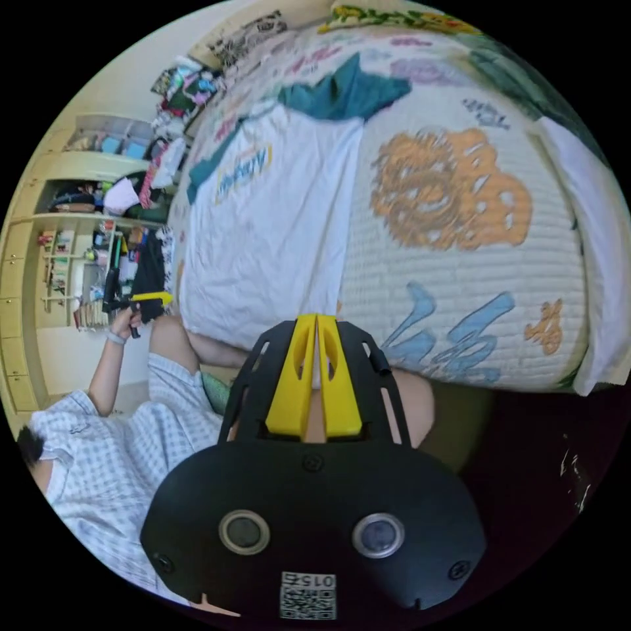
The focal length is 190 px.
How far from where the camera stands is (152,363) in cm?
41.8

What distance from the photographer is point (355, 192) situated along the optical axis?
196 mm

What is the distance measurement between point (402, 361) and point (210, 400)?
477 mm

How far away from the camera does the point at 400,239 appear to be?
173 mm

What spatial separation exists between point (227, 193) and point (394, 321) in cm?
44.9

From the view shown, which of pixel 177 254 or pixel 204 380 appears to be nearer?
pixel 204 380

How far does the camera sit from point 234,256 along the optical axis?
0.327 metres

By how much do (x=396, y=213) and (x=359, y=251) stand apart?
6.0cm

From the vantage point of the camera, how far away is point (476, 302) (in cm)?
13.6

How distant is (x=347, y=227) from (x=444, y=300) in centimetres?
13.7

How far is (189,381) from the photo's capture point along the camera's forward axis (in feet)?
1.386

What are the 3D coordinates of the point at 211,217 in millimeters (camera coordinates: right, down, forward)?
(-262, -260, 390)

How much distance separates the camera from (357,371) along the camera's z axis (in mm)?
78

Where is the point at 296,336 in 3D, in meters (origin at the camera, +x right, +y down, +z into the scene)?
(-0.010, 0.009, 0.098)

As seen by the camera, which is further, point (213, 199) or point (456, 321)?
point (213, 199)

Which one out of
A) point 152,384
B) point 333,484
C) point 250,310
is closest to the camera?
point 333,484

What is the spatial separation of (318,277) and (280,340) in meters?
0.151

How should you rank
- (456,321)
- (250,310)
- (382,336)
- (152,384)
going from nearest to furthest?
(456,321), (382,336), (250,310), (152,384)

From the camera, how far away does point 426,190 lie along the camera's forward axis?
149mm

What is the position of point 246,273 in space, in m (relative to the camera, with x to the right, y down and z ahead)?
(-0.121, -0.081, 0.310)

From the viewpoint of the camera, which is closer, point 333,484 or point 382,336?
point 333,484

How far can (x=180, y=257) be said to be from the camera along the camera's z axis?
548 millimetres

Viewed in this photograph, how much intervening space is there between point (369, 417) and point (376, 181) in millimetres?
239
